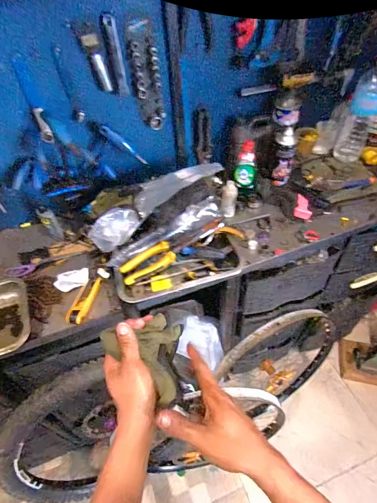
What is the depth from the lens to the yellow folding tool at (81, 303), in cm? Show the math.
Opposite edges: (97, 277), (72, 324)
Physical span across the view ≈ 13.0 cm
Span in the image = √((97 − 72)² + (324 − 277)²) = 53 px
Focal length ≈ 300 px
Distance = focal length × physical span / span in the image = 300 × 13.0 / 53 = 73.6 cm
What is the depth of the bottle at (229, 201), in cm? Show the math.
Opposite edges: (231, 180), (227, 218)
Physical span across the view ≈ 11.0 cm
Span in the image = √((231 − 227)² + (218 − 180)²) = 38 px
Distance = focal length × physical span / span in the image = 300 × 11.0 / 38 = 86.8 cm
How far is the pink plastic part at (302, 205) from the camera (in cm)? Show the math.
Opposite edges: (302, 195), (302, 219)
Physical span across the view ≈ 7.4 cm
Span in the image = 219 − 195 = 24 px
Distance = focal length × physical span / span in the image = 300 × 7.4 / 24 = 92.5 cm
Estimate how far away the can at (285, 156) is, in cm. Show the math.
Opposite edges: (287, 125), (281, 186)
Physical span across the view ≈ 18.7 cm
Span in the image = √((287 − 281)² + (186 − 125)²) = 61 px
Distance = focal length × physical span / span in the image = 300 × 18.7 / 61 = 92.0 cm
